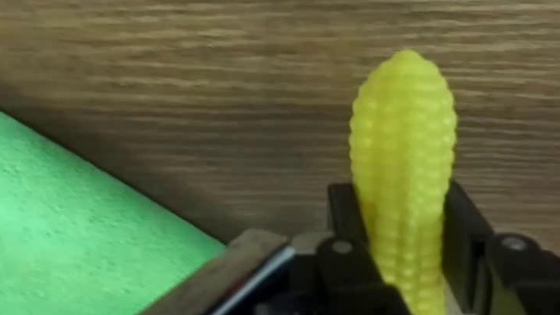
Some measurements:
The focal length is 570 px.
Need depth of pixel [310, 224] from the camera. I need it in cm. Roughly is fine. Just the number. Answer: 27
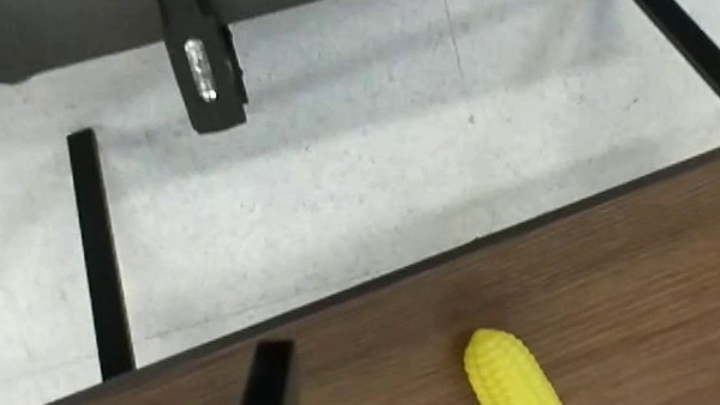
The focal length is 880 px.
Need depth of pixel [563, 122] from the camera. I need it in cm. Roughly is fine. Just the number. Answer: 120
